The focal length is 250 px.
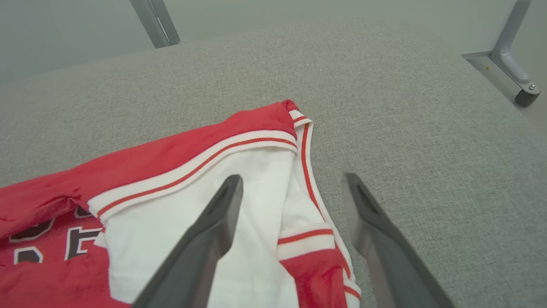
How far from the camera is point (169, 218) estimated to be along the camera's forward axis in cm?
16.6

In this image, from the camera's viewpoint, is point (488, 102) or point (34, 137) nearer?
point (488, 102)

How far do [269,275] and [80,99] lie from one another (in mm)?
324

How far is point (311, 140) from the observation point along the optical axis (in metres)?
0.22

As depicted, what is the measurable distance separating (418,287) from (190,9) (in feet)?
2.47

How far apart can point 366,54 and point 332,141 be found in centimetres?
15.3

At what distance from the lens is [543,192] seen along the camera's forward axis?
171mm

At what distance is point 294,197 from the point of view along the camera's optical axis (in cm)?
17.1

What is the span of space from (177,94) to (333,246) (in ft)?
0.78

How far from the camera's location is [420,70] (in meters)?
0.27

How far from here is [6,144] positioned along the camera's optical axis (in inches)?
10.83

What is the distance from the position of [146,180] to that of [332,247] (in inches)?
5.32

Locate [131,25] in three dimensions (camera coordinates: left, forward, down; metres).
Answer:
(0.365, 0.650, -0.331)

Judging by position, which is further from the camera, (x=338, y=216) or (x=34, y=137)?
(x=34, y=137)

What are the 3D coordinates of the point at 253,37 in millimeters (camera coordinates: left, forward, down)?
(30, 374, -172)

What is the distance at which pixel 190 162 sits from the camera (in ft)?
0.62

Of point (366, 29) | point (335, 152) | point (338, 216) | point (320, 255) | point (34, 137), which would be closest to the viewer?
point (320, 255)

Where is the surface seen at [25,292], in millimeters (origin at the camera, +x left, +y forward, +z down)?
(164, 158, 91)

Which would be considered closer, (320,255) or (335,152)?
(320,255)

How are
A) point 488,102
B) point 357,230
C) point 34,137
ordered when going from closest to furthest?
point 357,230, point 488,102, point 34,137

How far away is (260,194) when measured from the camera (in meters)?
0.17

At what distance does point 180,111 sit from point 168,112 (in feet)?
0.04

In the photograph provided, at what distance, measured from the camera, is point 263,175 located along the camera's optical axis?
0.18m
